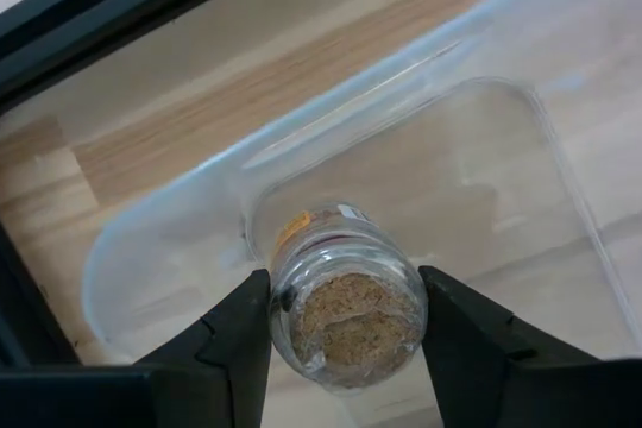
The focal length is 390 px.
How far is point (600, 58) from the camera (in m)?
0.130
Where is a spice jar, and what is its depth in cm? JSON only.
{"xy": [348, 297], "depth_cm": 8.4}
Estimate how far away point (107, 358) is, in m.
0.175
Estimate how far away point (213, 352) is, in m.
0.063
